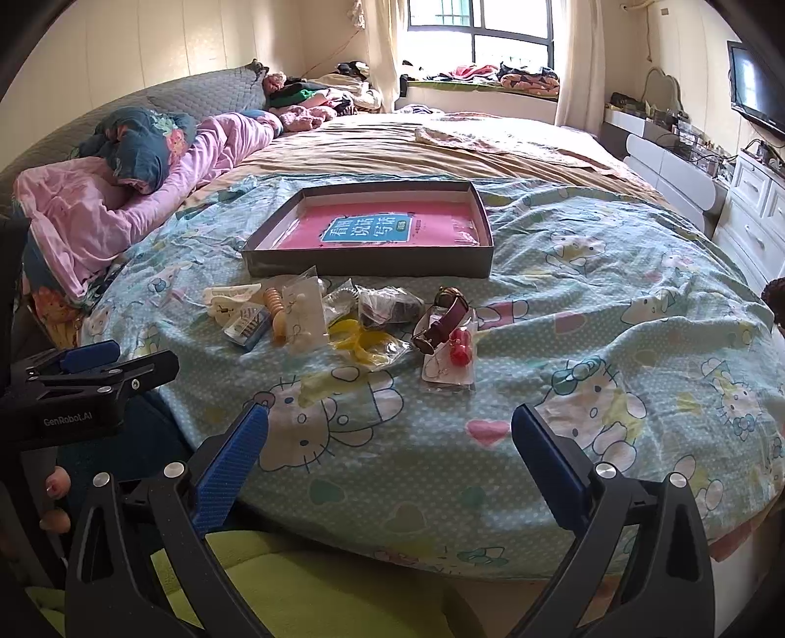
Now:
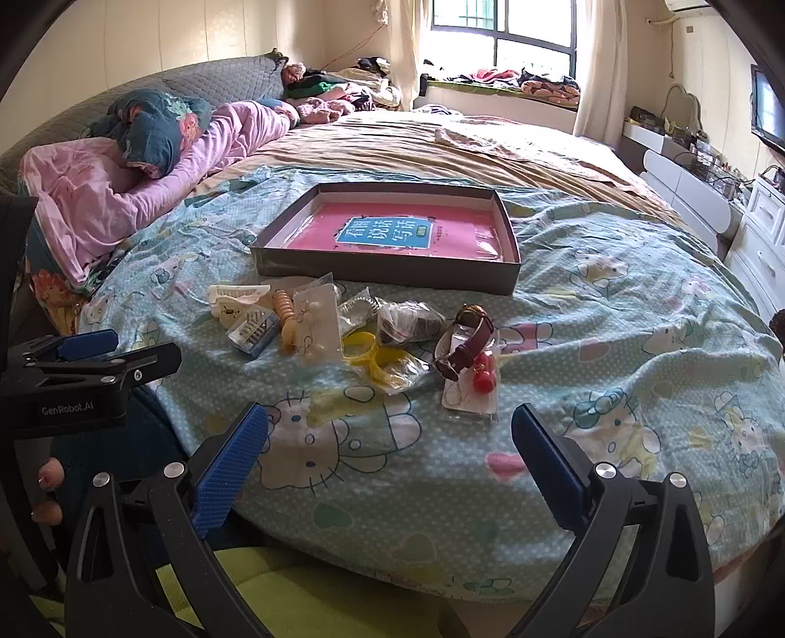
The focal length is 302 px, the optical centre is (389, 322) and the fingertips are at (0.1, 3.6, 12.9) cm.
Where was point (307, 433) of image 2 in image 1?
[299, 413]
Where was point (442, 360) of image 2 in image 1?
[418, 337]
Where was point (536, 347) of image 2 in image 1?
[512, 323]
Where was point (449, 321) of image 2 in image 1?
[427, 305]
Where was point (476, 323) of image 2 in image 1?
[451, 303]
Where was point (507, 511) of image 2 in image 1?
[491, 476]
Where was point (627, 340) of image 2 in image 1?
[603, 312]
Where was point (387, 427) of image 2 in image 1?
[372, 402]
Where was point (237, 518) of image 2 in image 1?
[238, 505]
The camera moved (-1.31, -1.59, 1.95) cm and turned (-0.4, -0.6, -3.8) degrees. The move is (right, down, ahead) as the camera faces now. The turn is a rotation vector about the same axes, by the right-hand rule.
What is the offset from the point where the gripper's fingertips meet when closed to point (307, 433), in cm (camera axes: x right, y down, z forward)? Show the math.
In image 1: (299, 413)
Lens distortion: too large to triangulate
Depth ≈ 20.2 cm
Right of the camera ≈ -6.0 cm
Down from the camera ≈ 8.0 cm
Offset = (right, down, depth) − fingertips = (-6.0, 8.0, 20.2) − (0.1, 3.6, 12.9) = (-6.1, 4.4, 7.3) cm
Between the fingers? no
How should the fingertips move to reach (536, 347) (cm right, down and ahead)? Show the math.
In image 1: (512, 323)
Lens distortion: too large to triangulate
Depth ≈ 25.0 cm
Right of the camera ≈ 13.2 cm
Down from the camera ≈ 2.2 cm
Offset = (right, down, depth) − fingertips = (13.2, 2.2, 25.0) − (0.1, 3.6, 12.9) = (13.1, -1.4, 12.1) cm
Between the fingers? no
